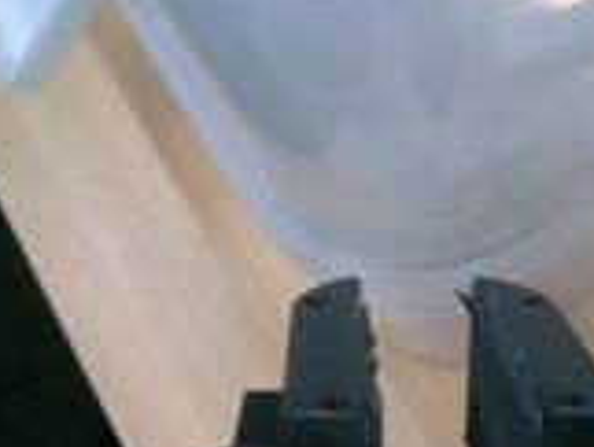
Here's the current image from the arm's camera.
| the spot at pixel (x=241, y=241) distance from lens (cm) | 26.4 |
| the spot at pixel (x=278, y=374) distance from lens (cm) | 24.6 |
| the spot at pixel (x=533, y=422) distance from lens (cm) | 7.4 |
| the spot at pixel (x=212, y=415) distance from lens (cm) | 24.7 |
